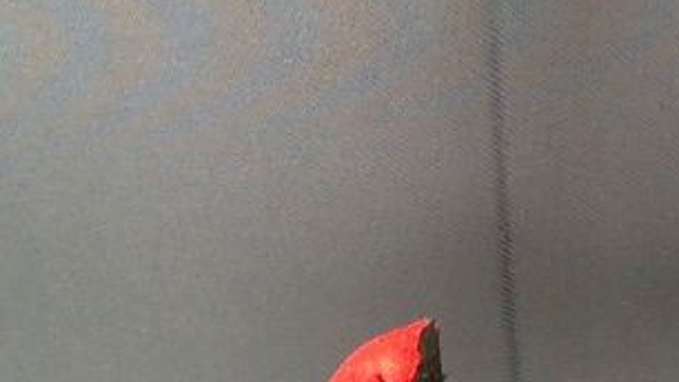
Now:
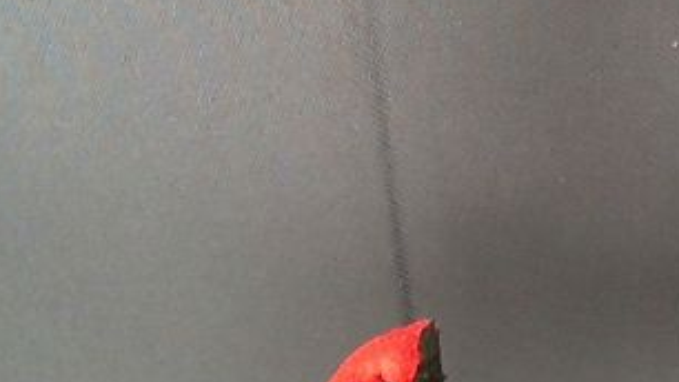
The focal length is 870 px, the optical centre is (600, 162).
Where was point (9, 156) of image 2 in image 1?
[124, 94]
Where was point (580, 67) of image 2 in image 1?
out of view
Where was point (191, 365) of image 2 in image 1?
[287, 312]
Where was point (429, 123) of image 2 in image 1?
[541, 74]
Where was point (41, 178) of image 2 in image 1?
[152, 118]
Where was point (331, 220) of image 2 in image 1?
[437, 170]
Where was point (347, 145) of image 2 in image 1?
[458, 94]
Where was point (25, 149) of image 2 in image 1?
[139, 88]
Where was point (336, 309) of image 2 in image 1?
[434, 260]
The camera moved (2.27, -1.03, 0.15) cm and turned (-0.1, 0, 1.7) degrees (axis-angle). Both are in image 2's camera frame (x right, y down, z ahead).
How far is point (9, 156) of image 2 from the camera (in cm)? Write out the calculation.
Same point in image 1: (124, 94)
Lens distortion: too large to triangulate
Depth by eye: about 17.7 cm
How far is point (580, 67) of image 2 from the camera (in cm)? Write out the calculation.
Same point in image 1: out of view, so can't triangulate
Depth by eye: about 17.8 cm
